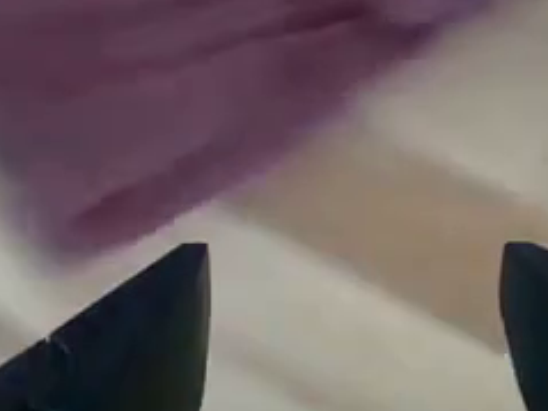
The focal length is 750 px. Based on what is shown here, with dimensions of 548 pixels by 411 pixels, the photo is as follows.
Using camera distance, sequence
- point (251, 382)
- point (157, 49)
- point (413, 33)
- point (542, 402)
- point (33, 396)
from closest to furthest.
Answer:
point (33, 396)
point (542, 402)
point (413, 33)
point (157, 49)
point (251, 382)

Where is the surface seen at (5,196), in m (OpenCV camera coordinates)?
(-0.076, -0.003, 0.215)

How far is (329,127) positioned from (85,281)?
9.7 cm

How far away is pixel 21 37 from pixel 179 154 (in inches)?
1.90

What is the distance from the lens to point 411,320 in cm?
18.9

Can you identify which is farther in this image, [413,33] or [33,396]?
[413,33]

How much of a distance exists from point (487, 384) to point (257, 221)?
0.237 feet

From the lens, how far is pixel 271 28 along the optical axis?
0.157 meters

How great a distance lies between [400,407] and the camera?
0.682 feet

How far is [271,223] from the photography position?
18.7 cm

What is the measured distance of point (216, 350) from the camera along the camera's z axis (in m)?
0.221

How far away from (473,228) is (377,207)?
0.073 feet

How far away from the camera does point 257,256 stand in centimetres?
19.4

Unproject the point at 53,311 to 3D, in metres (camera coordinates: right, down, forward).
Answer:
(-0.068, 0.032, 0.236)

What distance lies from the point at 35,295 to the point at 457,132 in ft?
0.471

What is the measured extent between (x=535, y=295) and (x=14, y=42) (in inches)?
5.55

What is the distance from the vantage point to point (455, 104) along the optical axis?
0.500ft

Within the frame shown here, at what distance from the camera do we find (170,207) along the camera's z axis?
19.6 cm

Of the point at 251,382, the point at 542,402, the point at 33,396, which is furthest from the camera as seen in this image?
the point at 251,382

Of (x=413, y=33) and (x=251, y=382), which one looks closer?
(x=413, y=33)

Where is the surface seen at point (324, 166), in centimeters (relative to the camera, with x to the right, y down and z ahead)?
(1.2, -0.9, 17.2)

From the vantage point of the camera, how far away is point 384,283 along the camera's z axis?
0.185 m

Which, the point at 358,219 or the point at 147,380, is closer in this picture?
the point at 147,380
